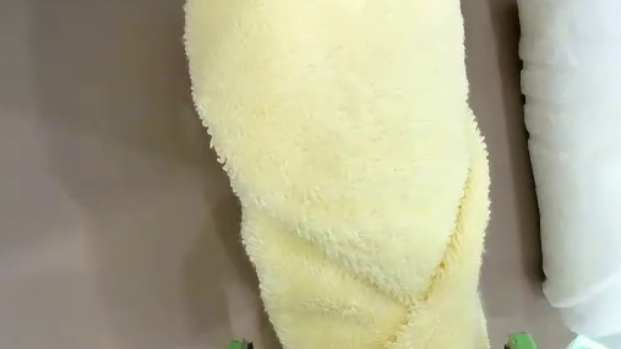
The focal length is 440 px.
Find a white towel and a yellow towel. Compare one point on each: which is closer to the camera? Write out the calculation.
White towel: pixel (600, 145), depth: about 20.3 cm
Yellow towel: pixel (350, 206), depth: about 11.0 cm
Compare the depths: 11.0 < 20.3
Closer to the camera: yellow towel
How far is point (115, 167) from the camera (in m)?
0.130
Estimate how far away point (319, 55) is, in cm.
9.9
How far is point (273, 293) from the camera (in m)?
0.125
